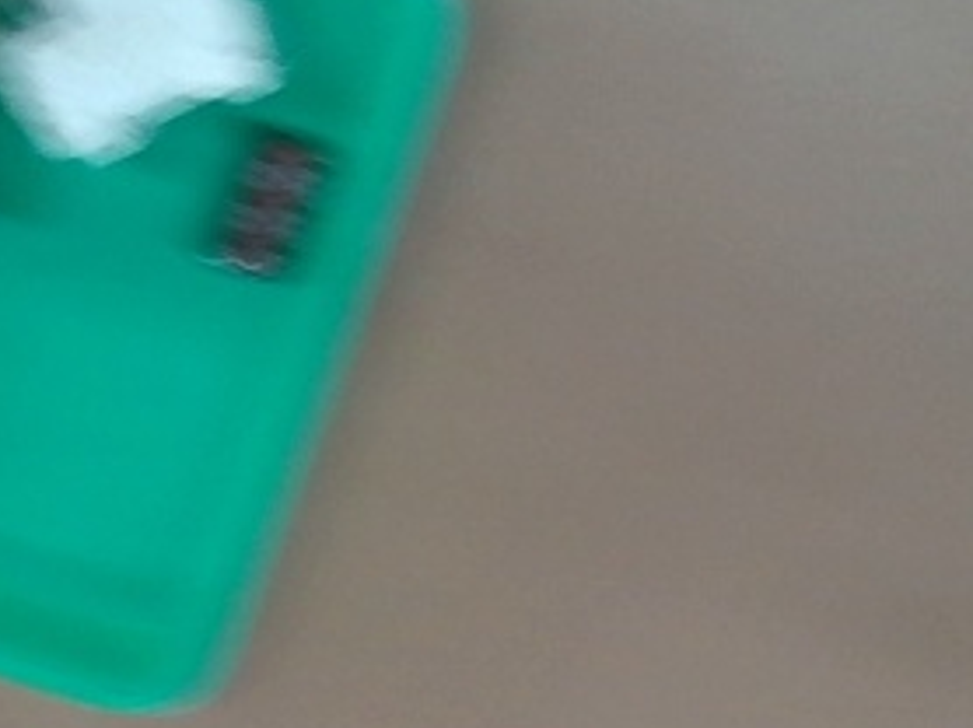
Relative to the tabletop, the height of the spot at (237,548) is 1.1 inches.
